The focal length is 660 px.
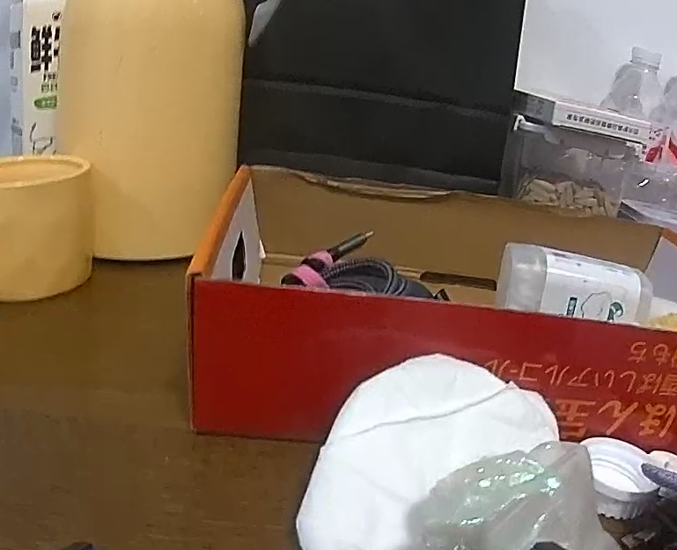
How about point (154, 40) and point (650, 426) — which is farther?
point (154, 40)

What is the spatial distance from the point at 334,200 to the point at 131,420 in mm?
239

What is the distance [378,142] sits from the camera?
1.910 feet

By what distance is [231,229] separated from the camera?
0.34m

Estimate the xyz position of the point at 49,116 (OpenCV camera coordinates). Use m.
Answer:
(-0.238, -0.140, 0.504)

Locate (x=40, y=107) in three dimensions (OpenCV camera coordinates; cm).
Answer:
(-24.6, -14.9, 50.1)

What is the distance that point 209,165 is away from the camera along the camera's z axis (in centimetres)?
46.5

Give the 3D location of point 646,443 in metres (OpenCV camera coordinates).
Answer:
(0.146, 0.074, 0.277)

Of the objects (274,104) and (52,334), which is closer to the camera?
(52,334)

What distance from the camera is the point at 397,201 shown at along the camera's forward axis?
46.5cm

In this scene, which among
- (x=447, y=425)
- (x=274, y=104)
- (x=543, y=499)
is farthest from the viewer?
(x=274, y=104)

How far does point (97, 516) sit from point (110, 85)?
30.5cm

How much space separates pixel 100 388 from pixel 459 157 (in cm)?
39.7

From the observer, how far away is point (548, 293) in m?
0.34

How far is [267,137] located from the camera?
1.911ft

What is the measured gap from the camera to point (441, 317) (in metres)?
0.25

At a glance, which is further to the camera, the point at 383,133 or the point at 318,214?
the point at 383,133

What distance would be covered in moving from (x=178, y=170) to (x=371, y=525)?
315 millimetres

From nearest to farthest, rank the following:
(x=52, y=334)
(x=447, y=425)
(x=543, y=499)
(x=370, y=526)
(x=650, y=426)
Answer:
1. (x=543, y=499)
2. (x=370, y=526)
3. (x=447, y=425)
4. (x=650, y=426)
5. (x=52, y=334)

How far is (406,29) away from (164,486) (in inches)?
17.86

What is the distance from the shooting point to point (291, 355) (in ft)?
0.83

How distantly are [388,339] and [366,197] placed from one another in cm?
22.8

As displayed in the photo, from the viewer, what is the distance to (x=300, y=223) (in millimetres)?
468
